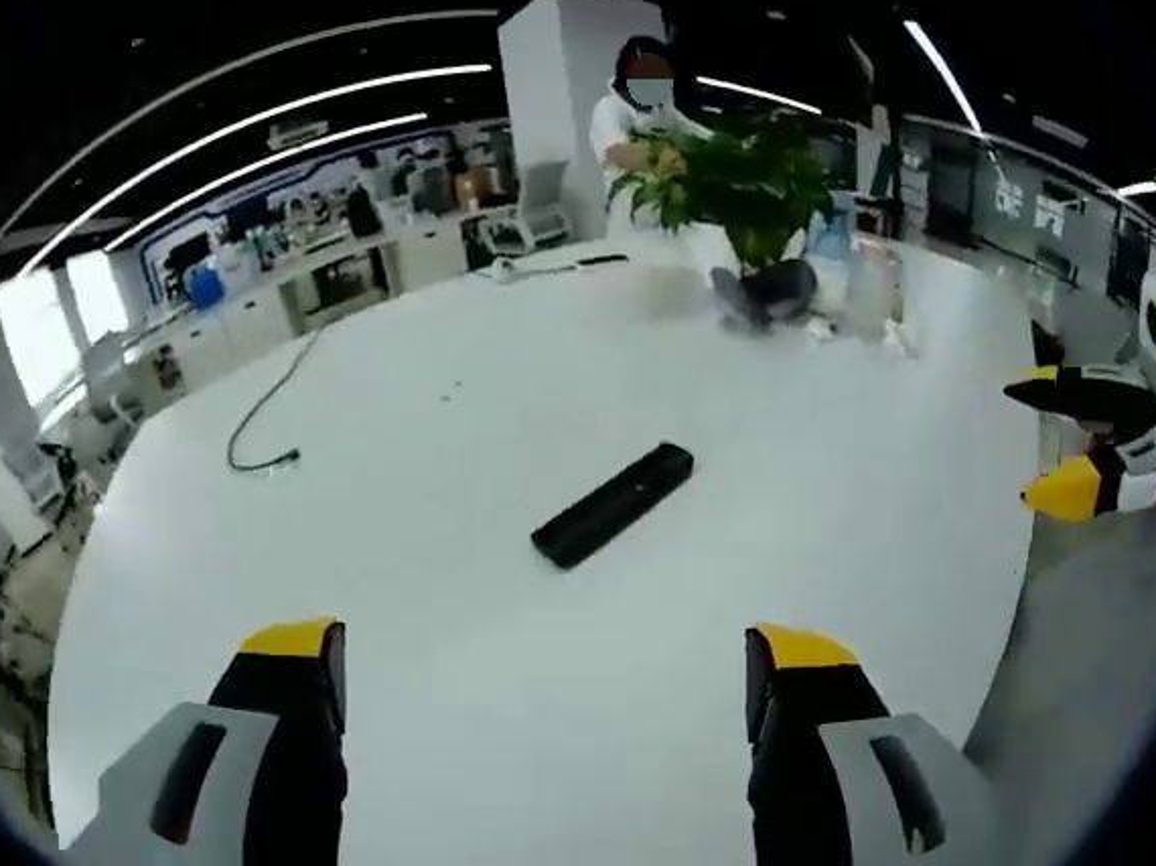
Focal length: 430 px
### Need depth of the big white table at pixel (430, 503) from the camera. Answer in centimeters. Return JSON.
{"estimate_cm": 36.7}

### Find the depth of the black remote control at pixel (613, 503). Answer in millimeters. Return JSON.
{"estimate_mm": 321}

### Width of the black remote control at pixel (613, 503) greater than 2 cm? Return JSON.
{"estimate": true}

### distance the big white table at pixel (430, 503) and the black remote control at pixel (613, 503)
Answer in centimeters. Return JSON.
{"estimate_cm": 16.2}

